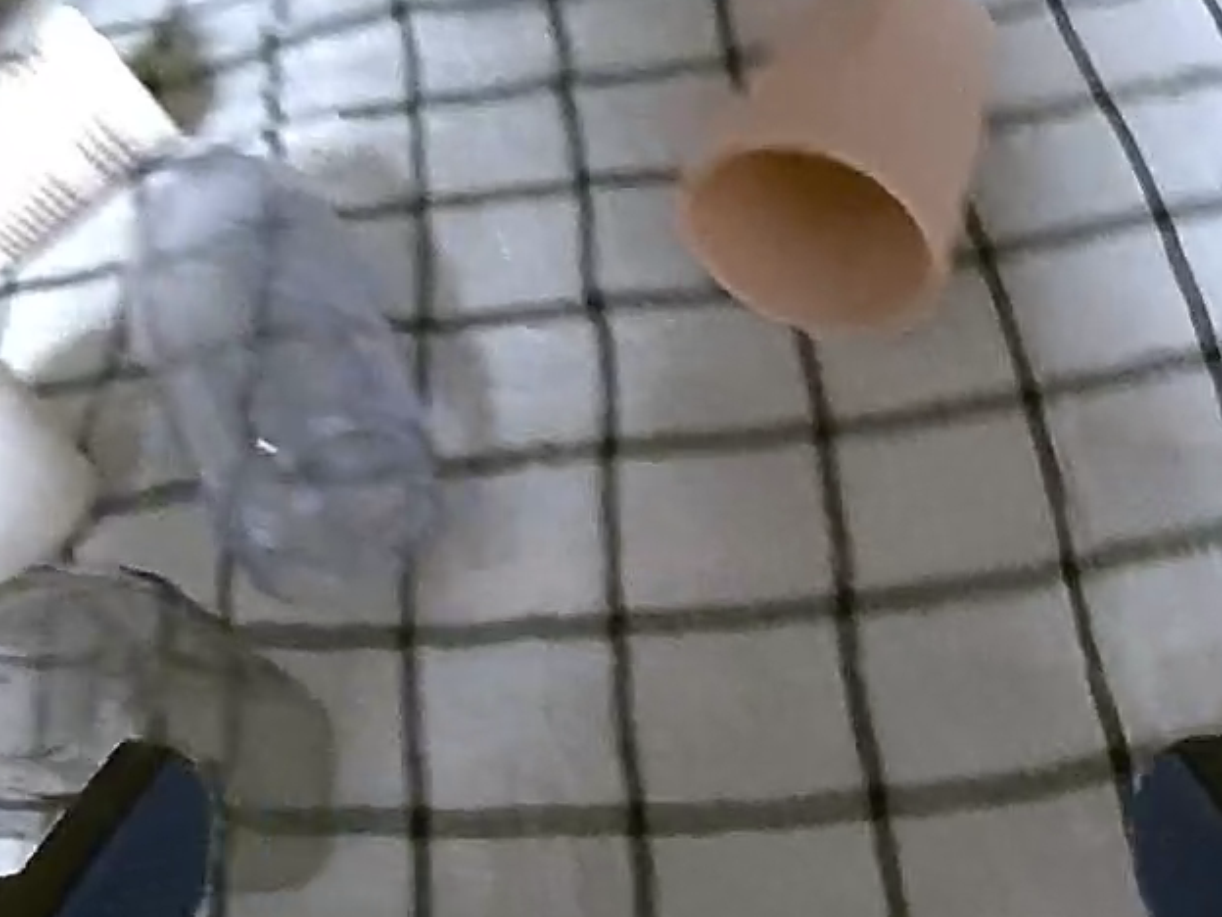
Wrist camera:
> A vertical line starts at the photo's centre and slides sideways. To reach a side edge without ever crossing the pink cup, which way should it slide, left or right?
left
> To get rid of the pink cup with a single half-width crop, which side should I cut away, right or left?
right
